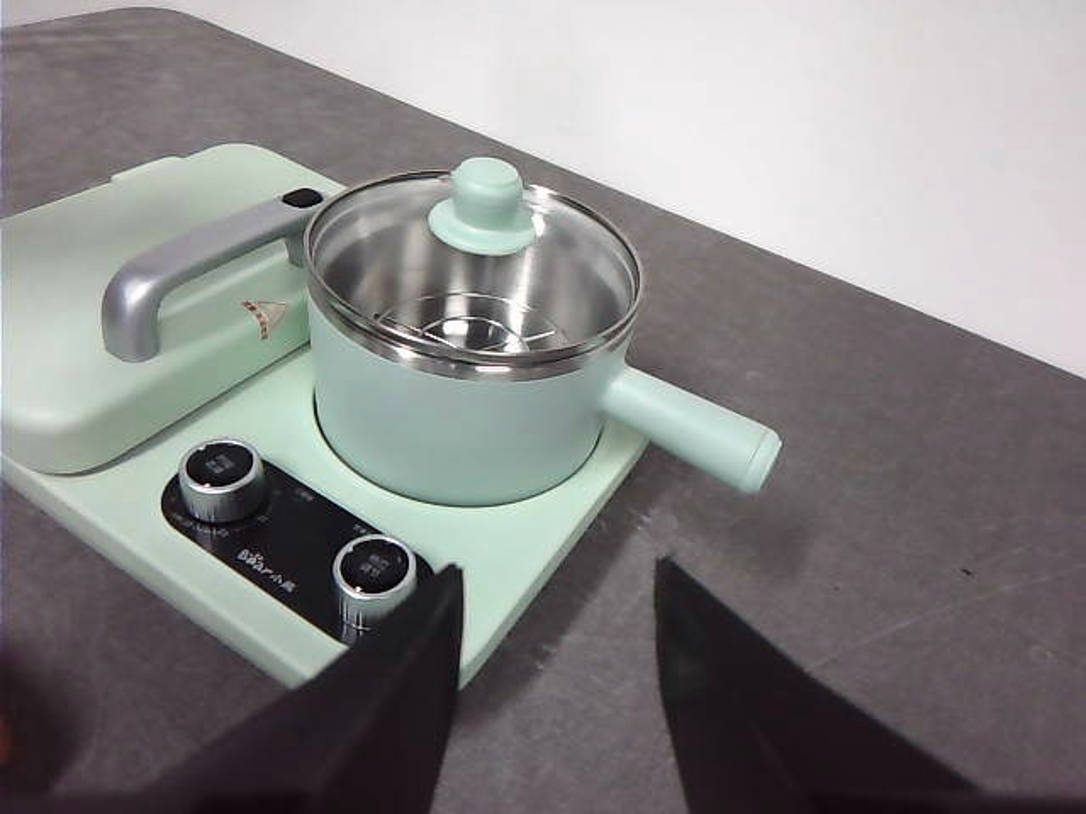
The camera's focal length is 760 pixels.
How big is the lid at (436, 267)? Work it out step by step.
Actual size ≈ 15.3 cm
Edges: (311, 267), (638, 267)
Size in pixels = 638 - 311 = 327 px
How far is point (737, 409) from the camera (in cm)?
54.3
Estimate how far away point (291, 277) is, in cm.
41.2
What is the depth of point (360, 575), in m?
0.30
